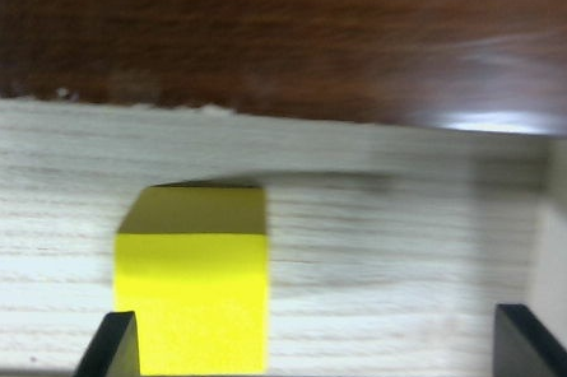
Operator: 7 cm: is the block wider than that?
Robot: no
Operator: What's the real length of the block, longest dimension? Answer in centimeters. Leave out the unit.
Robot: 7.2
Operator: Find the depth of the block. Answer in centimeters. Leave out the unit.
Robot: 18.9
